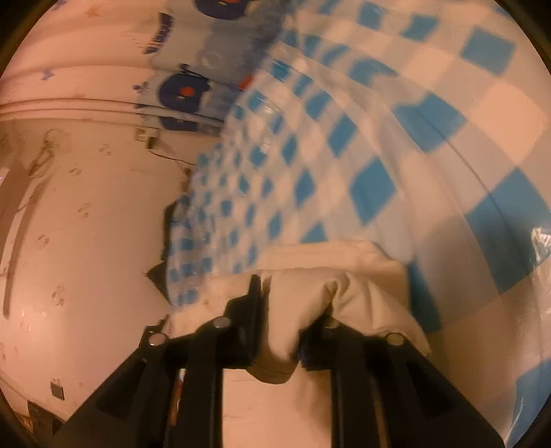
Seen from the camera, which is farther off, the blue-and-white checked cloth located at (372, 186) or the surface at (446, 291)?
Probably the blue-and-white checked cloth located at (372, 186).
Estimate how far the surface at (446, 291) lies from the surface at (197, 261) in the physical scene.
Roughly 799 mm.
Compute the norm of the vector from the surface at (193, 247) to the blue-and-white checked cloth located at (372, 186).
Close to 774 mm.
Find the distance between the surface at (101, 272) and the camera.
Maybe 784 mm.
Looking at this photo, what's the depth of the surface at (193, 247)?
Depth: 807 mm.
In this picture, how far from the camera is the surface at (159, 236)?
About 1050 mm.
